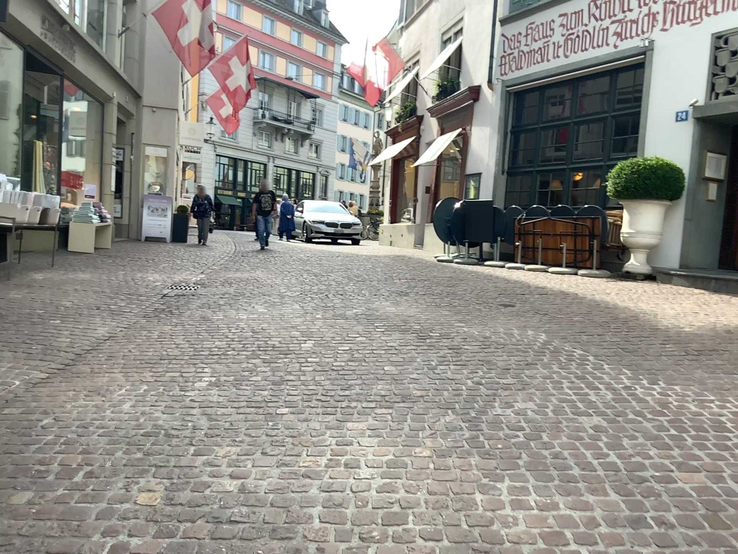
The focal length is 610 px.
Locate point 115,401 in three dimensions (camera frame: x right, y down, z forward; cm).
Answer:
(-143, 72, 351)

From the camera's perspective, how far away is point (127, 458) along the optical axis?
2.78m

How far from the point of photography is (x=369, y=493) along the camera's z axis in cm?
248

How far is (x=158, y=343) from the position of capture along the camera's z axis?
15.8 feet

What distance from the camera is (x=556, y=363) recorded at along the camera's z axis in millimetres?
4332

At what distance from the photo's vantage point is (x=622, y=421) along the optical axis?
3.22 metres

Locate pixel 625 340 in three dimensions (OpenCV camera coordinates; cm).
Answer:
(213, 51, 491)

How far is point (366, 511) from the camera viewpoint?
2350 millimetres

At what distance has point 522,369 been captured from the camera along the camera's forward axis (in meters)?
4.22

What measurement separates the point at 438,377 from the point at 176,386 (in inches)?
66.3

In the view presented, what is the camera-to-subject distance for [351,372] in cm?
414

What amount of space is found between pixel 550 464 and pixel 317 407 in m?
1.32

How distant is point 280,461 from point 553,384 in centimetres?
195

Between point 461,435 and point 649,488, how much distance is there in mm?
874

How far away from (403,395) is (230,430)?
42.5 inches

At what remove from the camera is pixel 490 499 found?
96.2 inches

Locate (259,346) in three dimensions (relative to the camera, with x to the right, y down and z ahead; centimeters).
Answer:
(-82, 55, 483)

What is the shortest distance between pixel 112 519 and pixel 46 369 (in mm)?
2150
